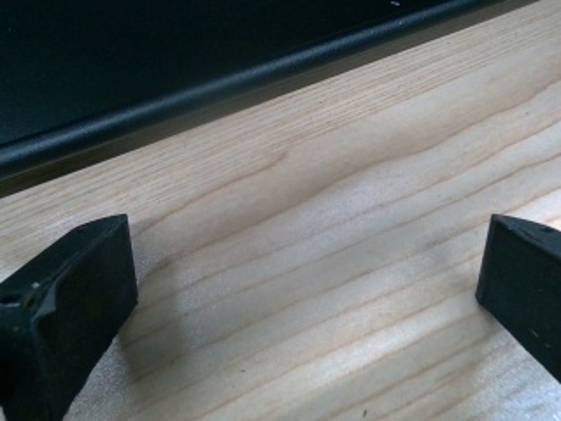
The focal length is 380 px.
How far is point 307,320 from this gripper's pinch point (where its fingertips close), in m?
0.061

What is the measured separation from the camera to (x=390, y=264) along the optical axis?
0.171 metres

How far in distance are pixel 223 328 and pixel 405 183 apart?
0.109 m

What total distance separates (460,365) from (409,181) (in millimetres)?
84

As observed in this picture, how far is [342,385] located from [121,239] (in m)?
0.101

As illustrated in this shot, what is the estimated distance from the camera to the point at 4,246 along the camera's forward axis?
0.566 feet

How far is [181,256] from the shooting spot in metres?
0.172

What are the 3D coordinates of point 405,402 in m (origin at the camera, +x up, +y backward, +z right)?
(-0.074, -0.148, 0.049)

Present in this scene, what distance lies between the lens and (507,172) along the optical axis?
189 mm

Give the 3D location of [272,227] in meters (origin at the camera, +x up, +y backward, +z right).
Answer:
(-0.008, -0.178, -0.004)

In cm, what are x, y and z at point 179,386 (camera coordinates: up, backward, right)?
(-7.0, -14.9, -4.0)

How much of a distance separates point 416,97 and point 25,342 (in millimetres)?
204

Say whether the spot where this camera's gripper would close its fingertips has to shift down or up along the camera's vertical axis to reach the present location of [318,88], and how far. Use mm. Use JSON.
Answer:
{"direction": "up", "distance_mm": 75}

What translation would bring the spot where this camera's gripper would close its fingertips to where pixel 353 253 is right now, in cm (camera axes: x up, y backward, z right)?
(-1.2, -5.9, 2.7)

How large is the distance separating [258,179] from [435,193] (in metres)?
0.086

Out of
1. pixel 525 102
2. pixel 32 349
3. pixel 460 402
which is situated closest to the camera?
pixel 32 349

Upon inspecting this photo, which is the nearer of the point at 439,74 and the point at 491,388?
the point at 491,388

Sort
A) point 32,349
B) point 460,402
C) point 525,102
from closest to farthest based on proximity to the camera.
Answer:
1. point 32,349
2. point 460,402
3. point 525,102

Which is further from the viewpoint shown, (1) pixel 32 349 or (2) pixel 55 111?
(2) pixel 55 111

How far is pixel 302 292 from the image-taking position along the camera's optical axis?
165mm

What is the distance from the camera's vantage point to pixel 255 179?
0.188 m

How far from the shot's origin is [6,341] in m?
0.072

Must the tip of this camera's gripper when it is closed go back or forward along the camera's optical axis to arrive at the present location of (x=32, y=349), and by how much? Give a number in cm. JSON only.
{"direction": "back", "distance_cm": 4.1}

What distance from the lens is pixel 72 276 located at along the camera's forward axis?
8.4 centimetres

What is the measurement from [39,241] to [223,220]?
8.7cm

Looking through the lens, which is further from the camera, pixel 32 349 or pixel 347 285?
pixel 347 285

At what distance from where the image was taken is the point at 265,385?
15.0 centimetres
